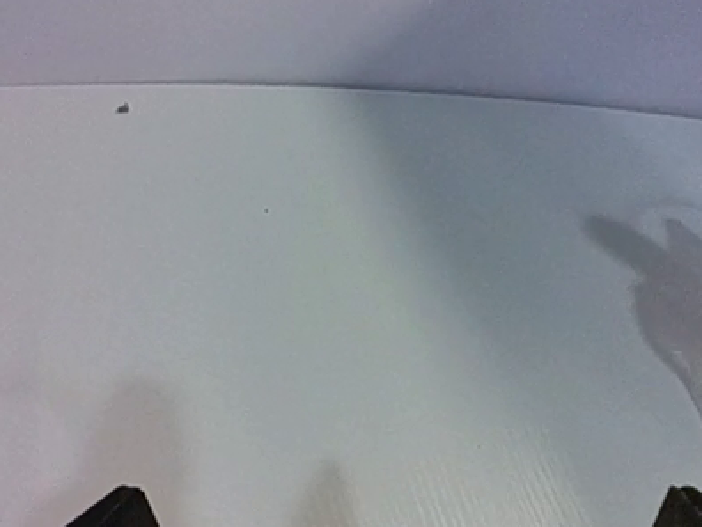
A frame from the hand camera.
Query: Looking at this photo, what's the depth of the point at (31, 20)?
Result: In camera coordinates, the point at (31, 20) has a depth of 47.9 cm.
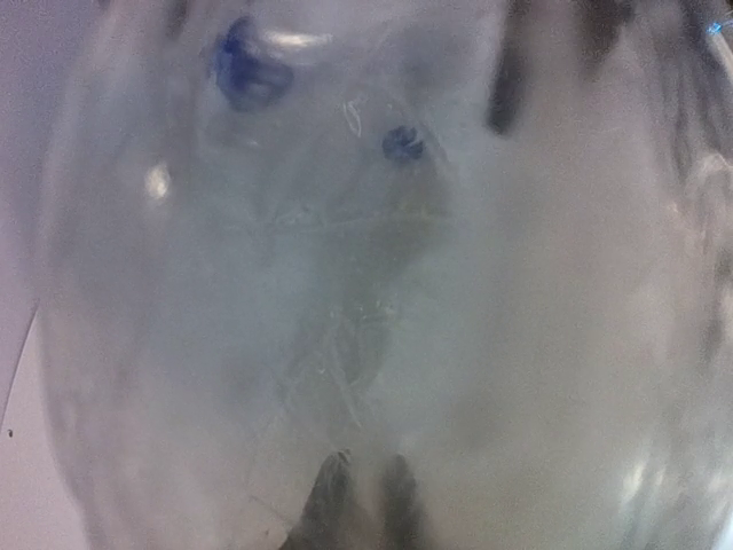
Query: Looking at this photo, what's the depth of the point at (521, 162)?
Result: In camera coordinates, the point at (521, 162) has a depth of 24.7 cm.
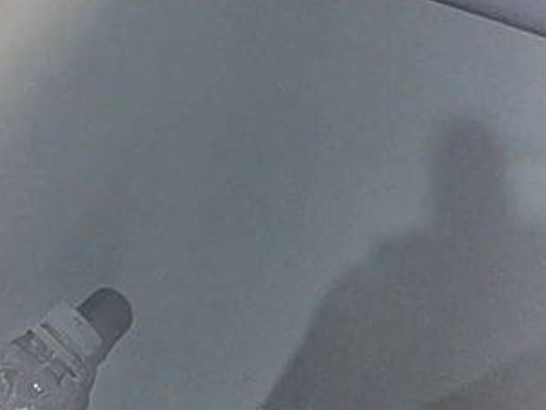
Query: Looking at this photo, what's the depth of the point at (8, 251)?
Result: In camera coordinates, the point at (8, 251) has a depth of 34.8 cm.
